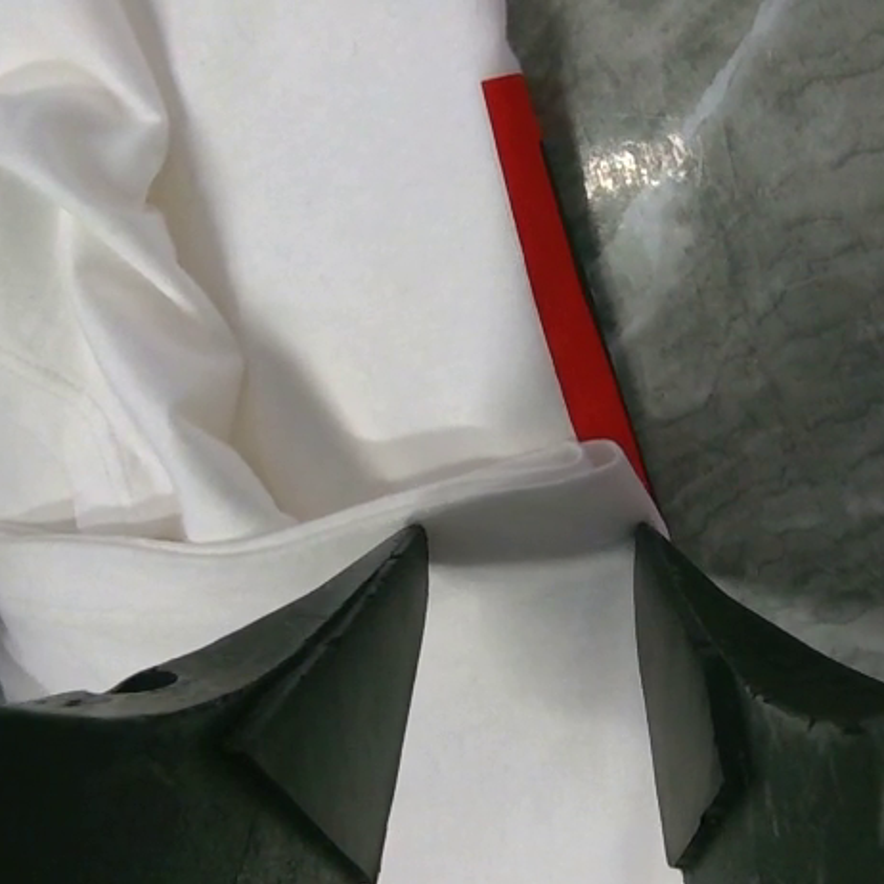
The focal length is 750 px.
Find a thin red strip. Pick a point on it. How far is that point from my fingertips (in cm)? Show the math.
Where the fingertips would meet: at (528, 548), depth ≈ 14.9 cm
Thin red strip: at (559, 326), depth ≈ 13.6 cm
Forward = object depth - fingertip depth = 13.6 - 14.9 = -1.3 cm
Right of the fingertips ≈ 0.6 cm
Down from the fingertips ≈ -4.2 cm
Straight-line distance = √(forward² + right² + down²) = √((-1.3)² + 0.6² + (-4.2)²) = 4.4 cm
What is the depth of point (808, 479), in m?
0.135
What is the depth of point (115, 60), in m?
0.145
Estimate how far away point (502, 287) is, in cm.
13.9
